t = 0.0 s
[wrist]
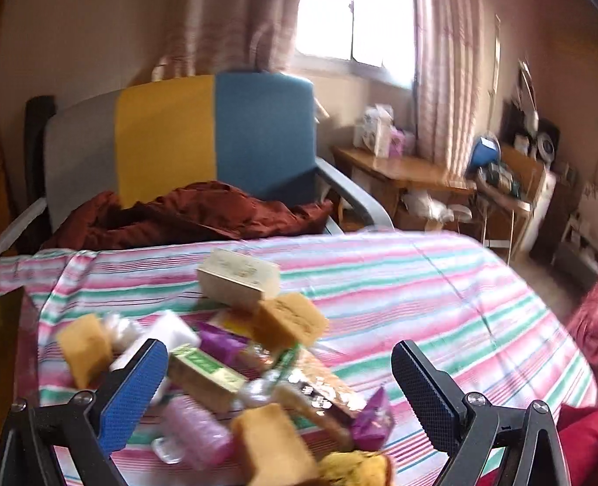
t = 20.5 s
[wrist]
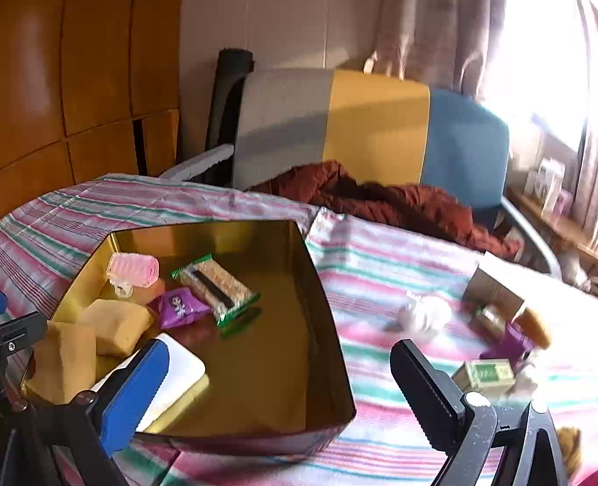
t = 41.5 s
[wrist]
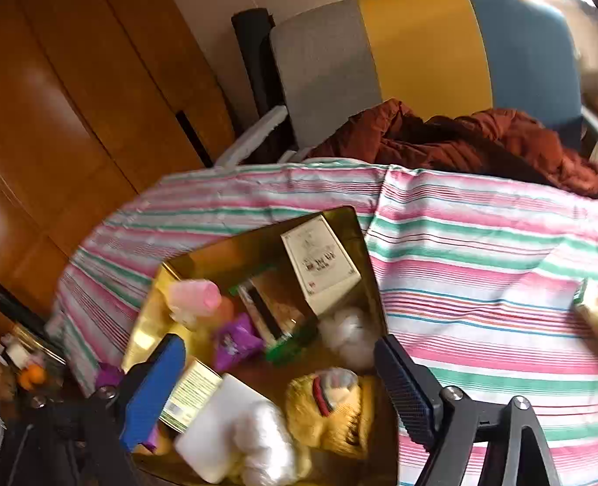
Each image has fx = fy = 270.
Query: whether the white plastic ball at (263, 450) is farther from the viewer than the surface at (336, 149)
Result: no
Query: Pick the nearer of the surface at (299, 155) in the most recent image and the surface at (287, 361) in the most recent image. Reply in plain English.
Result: The surface at (287, 361) in the most recent image, I think.
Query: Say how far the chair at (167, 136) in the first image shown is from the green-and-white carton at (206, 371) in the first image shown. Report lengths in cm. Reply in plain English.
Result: Close to 87.8 centimetres.
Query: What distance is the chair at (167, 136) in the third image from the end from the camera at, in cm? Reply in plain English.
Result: It's 82.0 centimetres away.
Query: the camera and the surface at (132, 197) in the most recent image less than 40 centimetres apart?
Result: no
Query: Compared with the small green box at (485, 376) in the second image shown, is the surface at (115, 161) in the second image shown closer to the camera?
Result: no
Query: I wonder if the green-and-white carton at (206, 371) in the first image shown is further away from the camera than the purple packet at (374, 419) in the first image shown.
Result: yes
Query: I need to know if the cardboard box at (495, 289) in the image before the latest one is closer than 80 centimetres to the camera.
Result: yes
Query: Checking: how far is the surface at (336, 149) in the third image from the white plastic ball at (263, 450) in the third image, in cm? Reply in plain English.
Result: It comes to 54.8 centimetres.
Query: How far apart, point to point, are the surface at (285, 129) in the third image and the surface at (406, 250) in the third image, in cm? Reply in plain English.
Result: Close to 89.7 centimetres.
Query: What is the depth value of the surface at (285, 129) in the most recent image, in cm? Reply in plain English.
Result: It's 103.4 centimetres away.
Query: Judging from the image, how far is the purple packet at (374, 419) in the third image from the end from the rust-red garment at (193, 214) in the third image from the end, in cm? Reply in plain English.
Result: Roughly 52.0 centimetres.
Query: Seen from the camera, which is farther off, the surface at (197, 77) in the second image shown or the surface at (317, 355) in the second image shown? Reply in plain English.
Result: The surface at (197, 77) in the second image shown is further.
